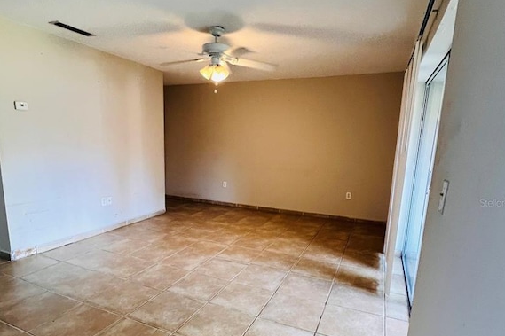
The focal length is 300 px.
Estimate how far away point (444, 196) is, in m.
1.155
